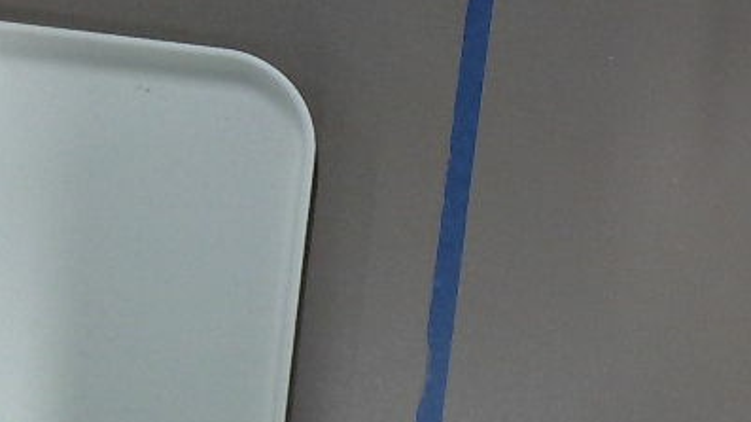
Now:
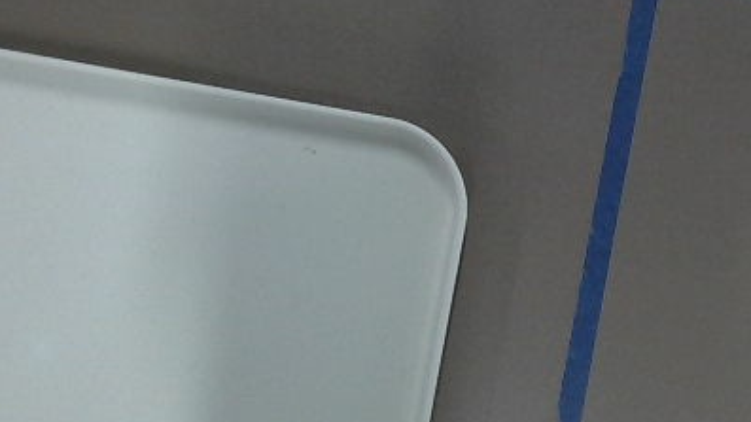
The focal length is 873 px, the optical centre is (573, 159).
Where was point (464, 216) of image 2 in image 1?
[312, 150]
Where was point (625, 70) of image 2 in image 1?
out of view
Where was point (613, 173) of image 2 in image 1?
[469, 96]
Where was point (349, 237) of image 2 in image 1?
[193, 178]
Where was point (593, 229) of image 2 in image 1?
[451, 155]
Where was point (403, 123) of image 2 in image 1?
[243, 55]
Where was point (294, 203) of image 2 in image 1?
[130, 145]
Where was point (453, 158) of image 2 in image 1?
[297, 89]
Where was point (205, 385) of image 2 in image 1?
[49, 341]
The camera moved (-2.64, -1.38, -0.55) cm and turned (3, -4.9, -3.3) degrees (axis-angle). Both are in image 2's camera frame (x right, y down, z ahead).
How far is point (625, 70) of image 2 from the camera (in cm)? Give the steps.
Match in image 1: out of view, so can't triangulate
Depth ≈ 35.1 cm
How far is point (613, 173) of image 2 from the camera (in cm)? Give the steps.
Match in image 1: (469, 96)
Lens distortion: small
With the camera's turn undone = (469, 96) rotated by (-3, 4.9, 3.3) degrees = (547, 138)
Shift in x = 547 − 613 = -66 px
Pixels from centre = 547 − 573 = -26 px
Depth = (focal length × move right − pixels from centre × move ahead) ÷ shift = (873 × (-2.64) − (-26) × (-0.55)) ÷ (-66) = (-2304.72 − 14.3) ÷ (-66) = -2319.02 ÷ (-66) = 35.1 cm
